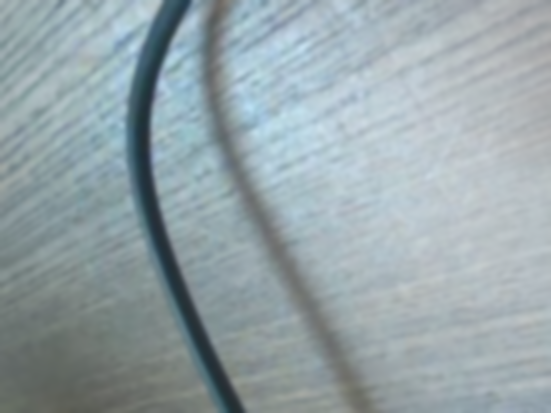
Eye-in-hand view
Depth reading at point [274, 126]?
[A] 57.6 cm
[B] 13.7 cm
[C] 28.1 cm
[B] 13.7 cm

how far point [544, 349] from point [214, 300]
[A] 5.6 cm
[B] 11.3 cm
[A] 5.6 cm

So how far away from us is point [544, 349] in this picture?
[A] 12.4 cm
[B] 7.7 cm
[A] 12.4 cm

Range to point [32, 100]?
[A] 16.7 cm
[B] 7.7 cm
[A] 16.7 cm

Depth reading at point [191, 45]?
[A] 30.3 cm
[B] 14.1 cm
[B] 14.1 cm

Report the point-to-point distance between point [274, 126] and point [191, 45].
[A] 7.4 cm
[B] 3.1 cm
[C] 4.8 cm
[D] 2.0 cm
[D] 2.0 cm

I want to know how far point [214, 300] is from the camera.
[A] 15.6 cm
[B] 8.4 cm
[A] 15.6 cm

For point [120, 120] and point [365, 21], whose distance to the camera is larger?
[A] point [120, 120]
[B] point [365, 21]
[A] point [120, 120]

